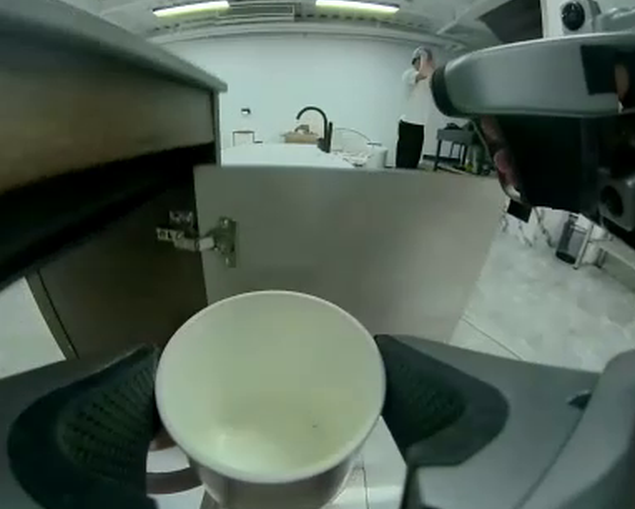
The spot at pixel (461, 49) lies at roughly 383 centimetres from the camera.
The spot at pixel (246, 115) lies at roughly 426 centimetres from the camera.
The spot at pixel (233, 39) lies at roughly 351 centimetres from the camera.
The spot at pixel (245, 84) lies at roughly 397 centimetres from the camera.
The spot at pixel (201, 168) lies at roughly 24 centimetres from the camera.
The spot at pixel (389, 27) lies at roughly 358 centimetres from the camera.
